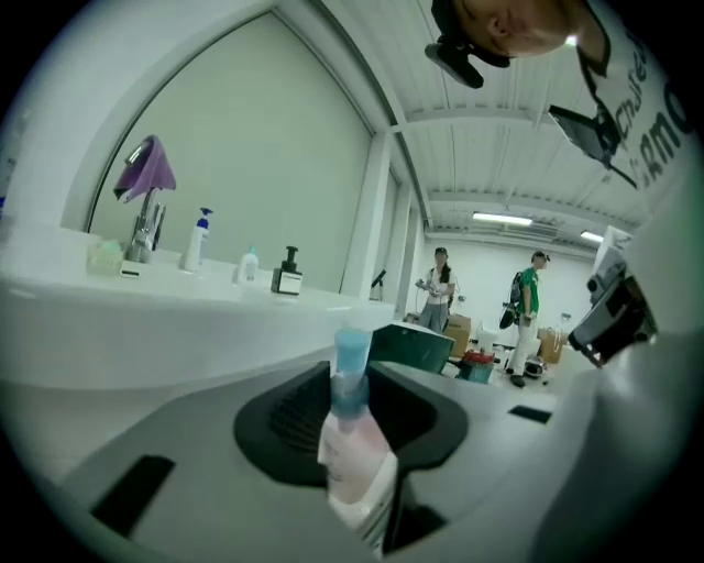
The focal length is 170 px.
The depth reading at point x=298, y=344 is 140 mm.
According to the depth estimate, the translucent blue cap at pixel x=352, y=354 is 102 mm from the camera.
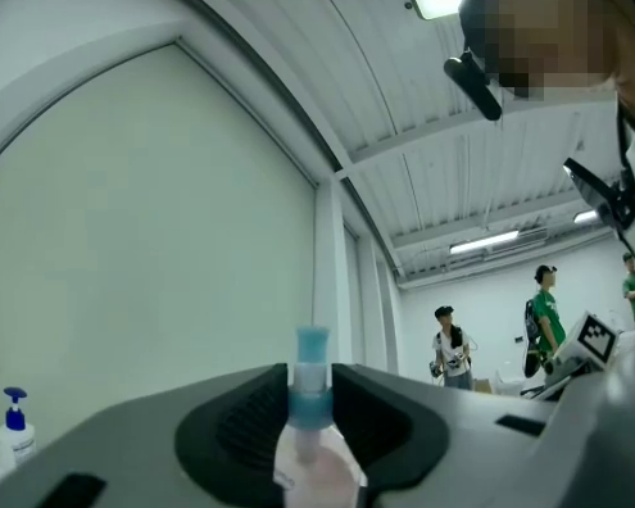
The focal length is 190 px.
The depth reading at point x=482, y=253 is 3150 mm.
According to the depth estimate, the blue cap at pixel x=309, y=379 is 91 mm from the camera.
